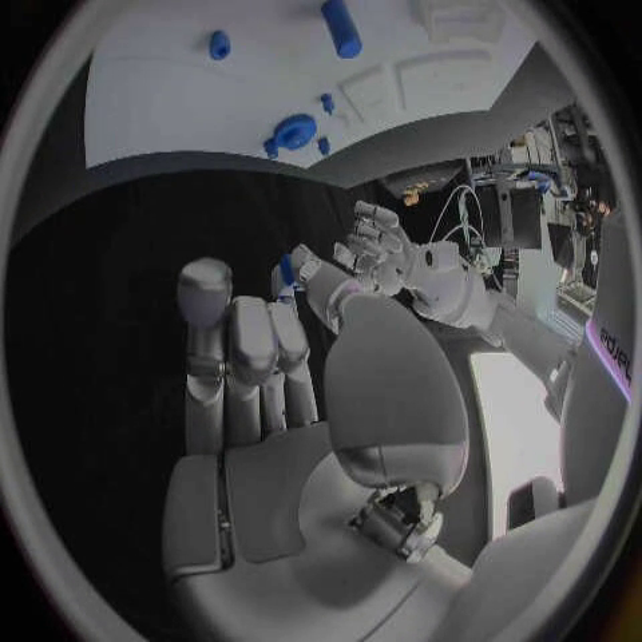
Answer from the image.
- between the surface at <228, 145> and the surface at <202, 138> which is further from camera
= surface at <228, 145>
- I'd like the distance from the camera to the surface at <220, 134>. [inches]
= 6.0
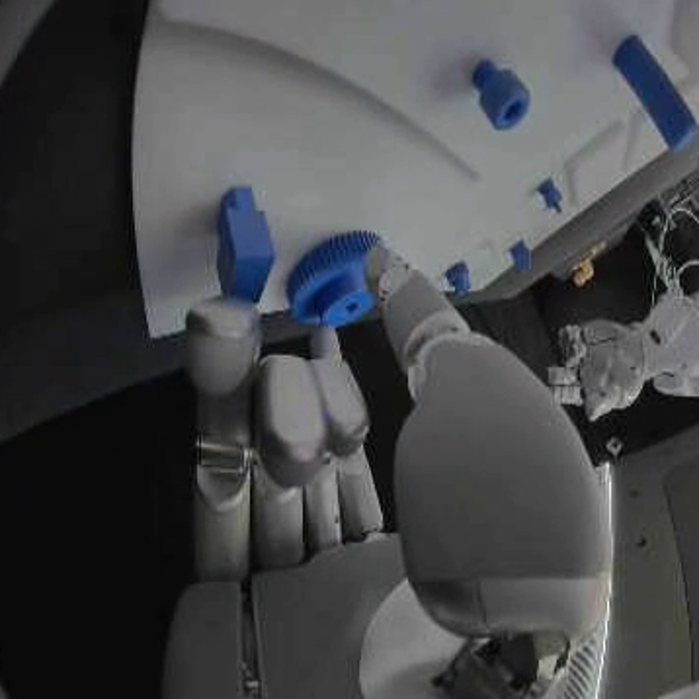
- between the surface at <321, 104> and the surface at <327, 291> which is further from camera
= surface at <327, 291>
- I'd like the distance from the camera to the surface at <323, 291>. [inches]
= 5.8
